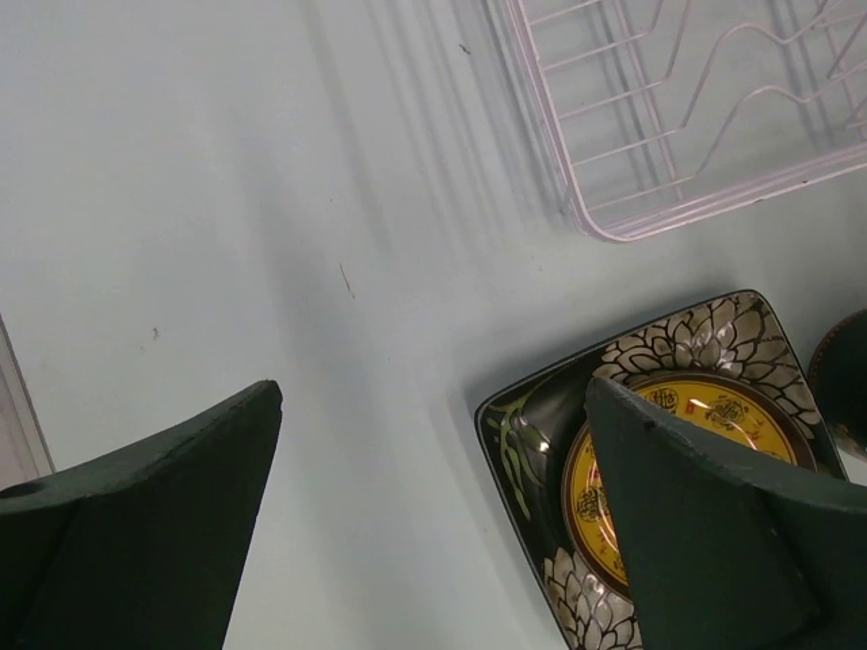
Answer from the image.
Question: Would you be wrong to say the square plate near 729,335 is in neither the centre nor the right of the picture?
Answer: yes

Question: Say someone nudges the square plate near 729,335 straight toward the middle of the picture. Would it slide left or right?
Answer: left

Question: What sign is the rack near 684,111's horizontal offset from centre if rightward counts as positive, negative or positive?
Answer: positive

